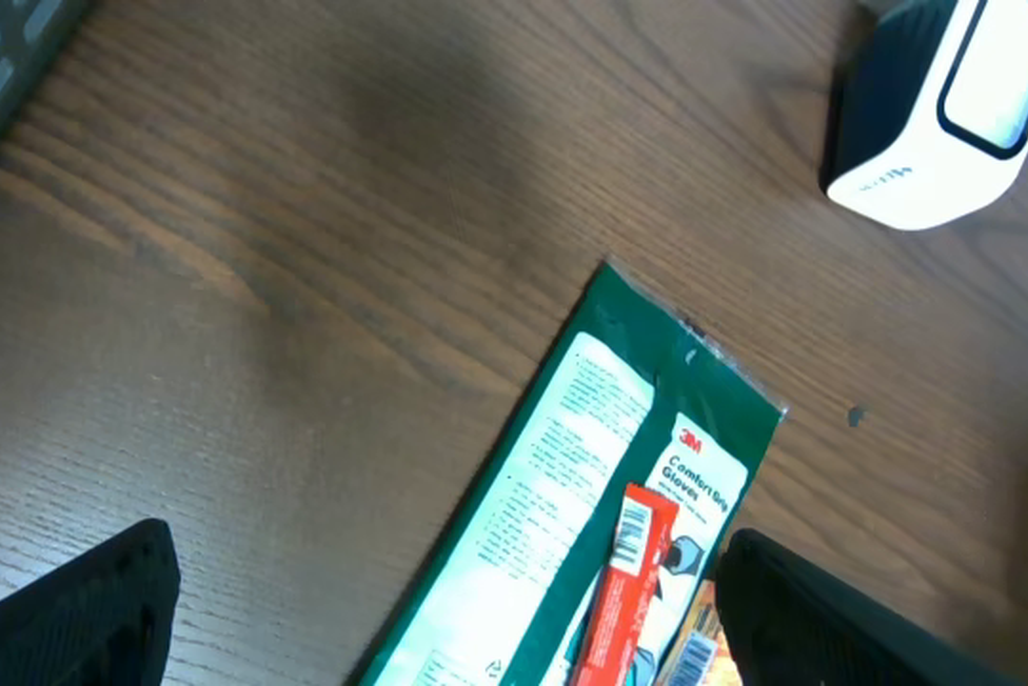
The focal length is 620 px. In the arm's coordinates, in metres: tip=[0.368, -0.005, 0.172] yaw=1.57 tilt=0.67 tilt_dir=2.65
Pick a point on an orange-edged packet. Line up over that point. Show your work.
Orange-edged packet: at (648, 511)
Spot straight below the gripper: (295, 471)
Error right in the picture ≈ 0.167 m
Error up in the picture ≈ -0.020 m
Picture right, in the arm's axes = (cos(yaw), sin(yaw)) = (cos(1.57), sin(1.57)) = (0.001, 1.000)
Picture up, in the arm's axes = (-sin(yaw), cos(yaw)) = (-1.000, 0.001)
Move = error right * picture right + error up * picture up = 0.167 * (0.001, 1.000) + (-0.020) * (-1.000, 0.001) = (0.020, 0.167) m
New position = tip + move = (0.368, -0.005) + (0.020, 0.167) = (0.388, 0.162) m
Distance to move = sqrt(0.020^2 + 0.167^2) = 0.168 m
Lined up before moving (within 0.02 m)? 0.168 >= 0.02, so no
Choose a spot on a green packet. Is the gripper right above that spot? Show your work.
Green packet: at (640, 412)
Spot straight below the gripper: (295, 471)
Error right in the picture ≈ 0.166 m
Error up in the picture ≈ 0.028 m
Picture right, in the arm's axes = (cos(yaw), sin(yaw)) = (cos(1.57), sin(1.57)) = (0.001, 1.000)
Picture up, in the arm's axes = (-sin(yaw), cos(yaw)) = (-1.000, 0.001)
Move = error right * picture right + error up * picture up = 0.166 * (0.001, 1.000) + 0.028 * (-1.000, 0.001) = (-0.028, 0.166) m
New position = tip + move = (0.368, -0.005) + (-0.028, 0.166) = (0.340, 0.161) m
Distance to move = sqrt((-0.028)^2 + 0.166^2) = 0.168 m
Lined up (within 0.02 m)? 0.168 >= 0.02, so no
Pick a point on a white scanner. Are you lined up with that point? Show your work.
White scanner: at (945, 103)
Spot straight below the gripper: (295, 471)
Error right in the picture ≈ 0.326 m
Error up in the picture ≈ 0.197 m
Picture right, in the arm's axes = (cos(yaw), sin(yaw)) = (cos(1.57), sin(1.57)) = (0.001, 1.000)
Picture up, in the arm's axes = (-sin(yaw), cos(yaw)) = (-1.000, 0.001)
Move = error right * picture right + error up * picture up = 0.326 * (0.001, 1.000) + 0.197 * (-1.000, 0.001) = (-0.197, 0.326) m
New position = tip + move = (0.368, -0.005) + (-0.197, 0.326) = (0.171, 0.321) m
Distance to move = sqrt((-0.197)^2 + 0.326^2) = 0.381 m
Lined up (within 0.02 m)? 0.381 >= 0.02, so no
